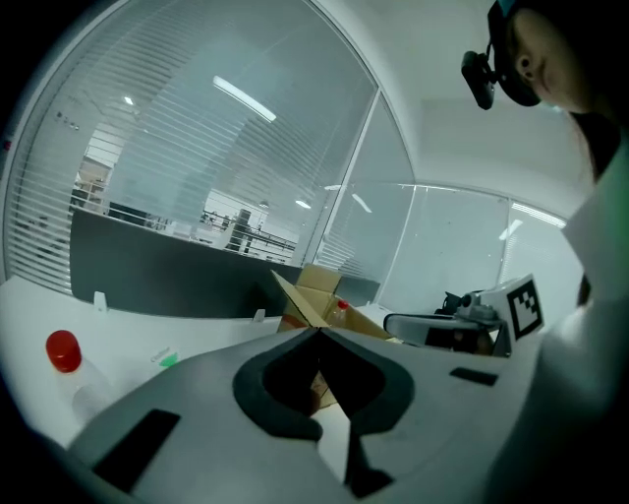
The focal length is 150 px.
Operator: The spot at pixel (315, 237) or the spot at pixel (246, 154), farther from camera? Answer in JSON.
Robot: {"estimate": "spot at pixel (315, 237)"}
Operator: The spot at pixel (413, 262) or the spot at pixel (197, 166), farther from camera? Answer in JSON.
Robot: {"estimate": "spot at pixel (413, 262)"}
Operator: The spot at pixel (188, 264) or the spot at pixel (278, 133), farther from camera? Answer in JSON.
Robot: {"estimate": "spot at pixel (278, 133)"}
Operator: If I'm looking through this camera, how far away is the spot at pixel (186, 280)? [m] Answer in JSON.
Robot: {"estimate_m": 0.339}
